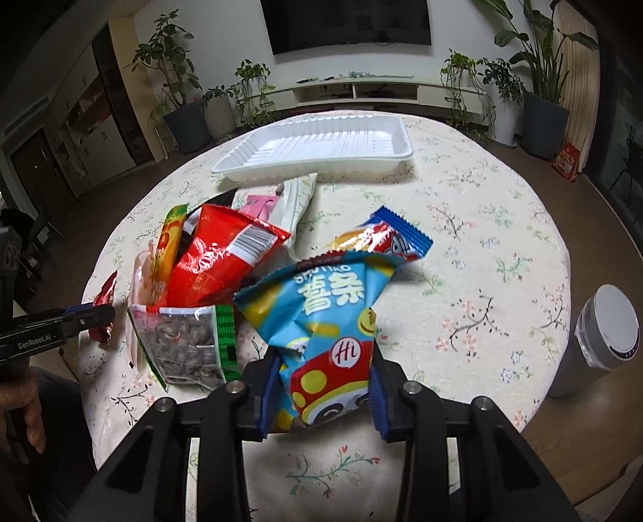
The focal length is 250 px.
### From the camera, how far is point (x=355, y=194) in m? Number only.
0.258

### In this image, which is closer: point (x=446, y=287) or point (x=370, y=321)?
point (x=370, y=321)

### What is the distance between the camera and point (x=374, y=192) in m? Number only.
0.256

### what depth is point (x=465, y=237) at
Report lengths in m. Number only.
0.197

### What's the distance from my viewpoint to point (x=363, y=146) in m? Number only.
0.333

